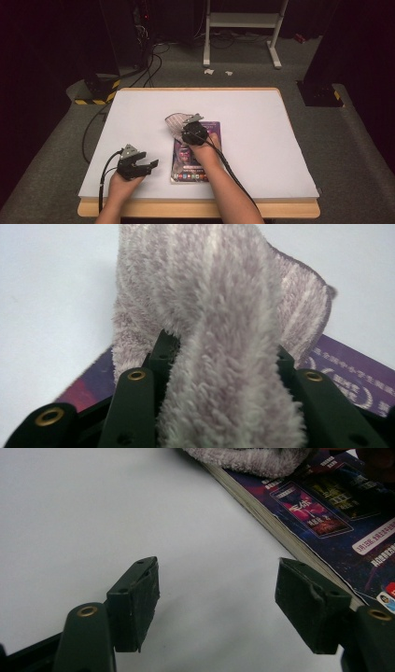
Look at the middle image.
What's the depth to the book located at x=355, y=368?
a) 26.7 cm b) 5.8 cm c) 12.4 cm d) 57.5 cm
c

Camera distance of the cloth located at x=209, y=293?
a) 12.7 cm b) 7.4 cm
b

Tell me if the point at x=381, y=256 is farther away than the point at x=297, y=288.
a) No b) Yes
b

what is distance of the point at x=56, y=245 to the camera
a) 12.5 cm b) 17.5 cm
b

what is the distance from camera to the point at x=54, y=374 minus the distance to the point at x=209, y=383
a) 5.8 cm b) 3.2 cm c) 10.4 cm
a

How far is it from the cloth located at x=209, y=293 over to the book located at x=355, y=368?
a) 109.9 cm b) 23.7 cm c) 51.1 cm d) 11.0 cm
d

